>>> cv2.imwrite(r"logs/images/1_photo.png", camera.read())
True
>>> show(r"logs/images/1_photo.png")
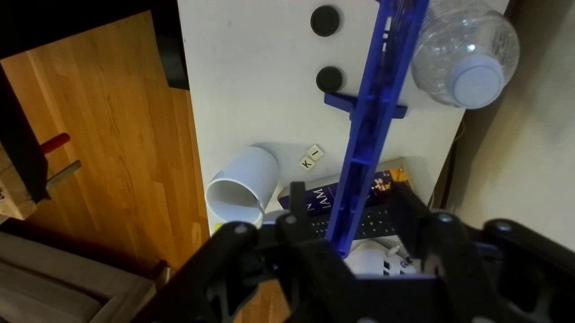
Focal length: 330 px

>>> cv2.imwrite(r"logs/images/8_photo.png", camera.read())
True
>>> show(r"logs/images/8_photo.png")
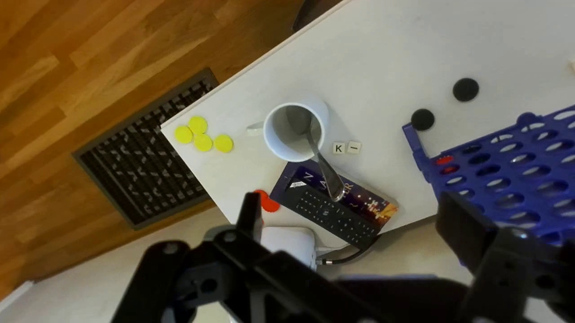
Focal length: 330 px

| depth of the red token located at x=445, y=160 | 0.453 m |
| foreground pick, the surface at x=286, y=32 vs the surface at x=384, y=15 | the surface at x=384, y=15 |
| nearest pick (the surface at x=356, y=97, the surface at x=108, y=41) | the surface at x=356, y=97 |
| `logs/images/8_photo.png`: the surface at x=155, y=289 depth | 0.089 m |
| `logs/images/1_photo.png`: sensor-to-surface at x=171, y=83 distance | 1.027 m |
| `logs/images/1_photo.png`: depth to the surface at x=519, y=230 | 0.115 m |
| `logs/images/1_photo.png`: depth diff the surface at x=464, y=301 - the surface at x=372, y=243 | -0.440 m |
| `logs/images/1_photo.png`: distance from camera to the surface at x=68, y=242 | 2.026 m |
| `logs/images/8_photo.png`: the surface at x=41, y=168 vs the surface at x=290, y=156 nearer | the surface at x=290, y=156 |
